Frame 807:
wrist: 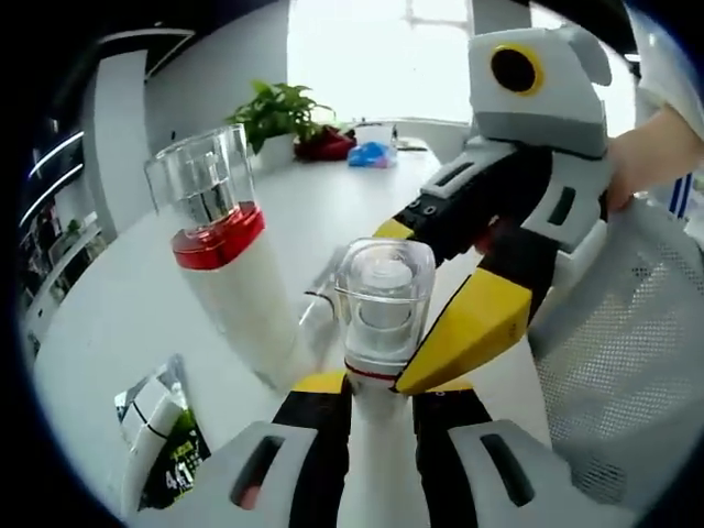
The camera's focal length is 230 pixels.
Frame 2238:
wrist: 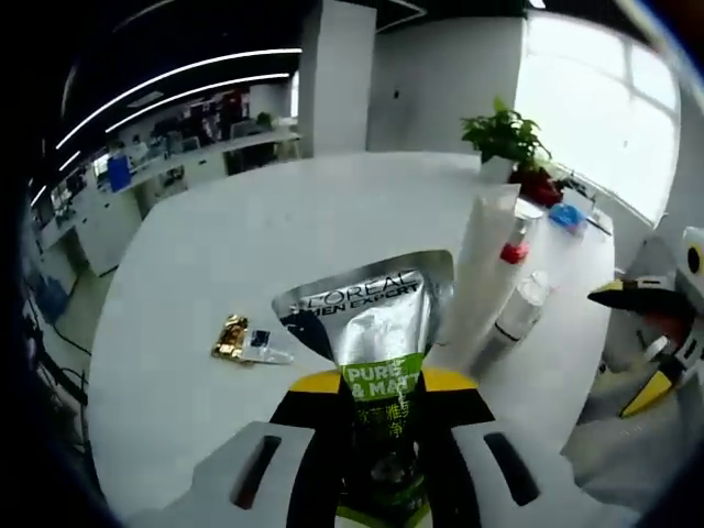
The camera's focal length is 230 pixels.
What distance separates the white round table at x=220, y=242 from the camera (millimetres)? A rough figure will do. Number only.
388
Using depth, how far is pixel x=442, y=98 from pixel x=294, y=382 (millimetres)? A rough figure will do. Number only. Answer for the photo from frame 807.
2290
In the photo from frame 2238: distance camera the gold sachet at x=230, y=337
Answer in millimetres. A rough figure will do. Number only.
234
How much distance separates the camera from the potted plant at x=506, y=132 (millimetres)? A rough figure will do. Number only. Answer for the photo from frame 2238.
700
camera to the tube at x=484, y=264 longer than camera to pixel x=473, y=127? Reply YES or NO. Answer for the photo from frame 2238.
NO
